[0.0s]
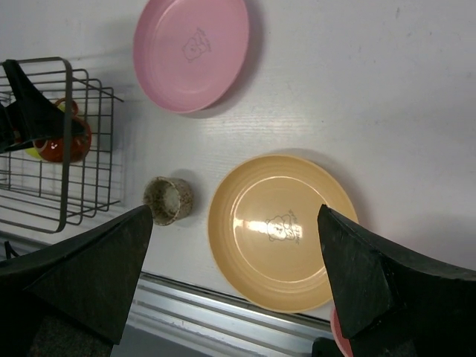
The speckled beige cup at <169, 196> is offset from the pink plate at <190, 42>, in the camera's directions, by 3.8 centimeters to the left, 23.1 centimeters down and 2.6 centimeters forward.
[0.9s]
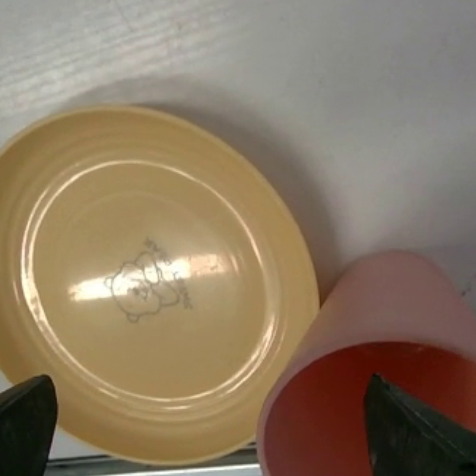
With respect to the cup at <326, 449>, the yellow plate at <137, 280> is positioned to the left in the frame.
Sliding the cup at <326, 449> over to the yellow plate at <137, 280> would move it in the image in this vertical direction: up.
